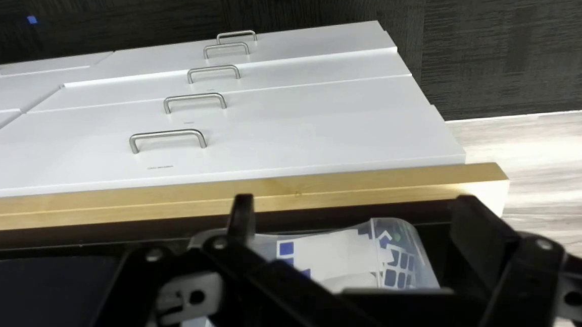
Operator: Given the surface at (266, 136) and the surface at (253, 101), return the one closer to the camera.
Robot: The surface at (266, 136).
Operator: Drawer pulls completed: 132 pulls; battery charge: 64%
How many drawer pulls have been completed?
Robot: 132 pulls have been completed.
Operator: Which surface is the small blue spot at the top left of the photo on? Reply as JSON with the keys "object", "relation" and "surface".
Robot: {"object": "small blue spot", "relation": "on", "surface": "dark carpet-like surface"}
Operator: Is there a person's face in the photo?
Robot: No, there isn't.
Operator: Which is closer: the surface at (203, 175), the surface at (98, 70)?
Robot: The surface at (203, 175) is closer to the camera.
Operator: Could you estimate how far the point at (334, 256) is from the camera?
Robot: Around 361 millimetres.
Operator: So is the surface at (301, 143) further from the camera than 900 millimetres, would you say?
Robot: No.
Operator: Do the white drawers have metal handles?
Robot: Yes, they do.
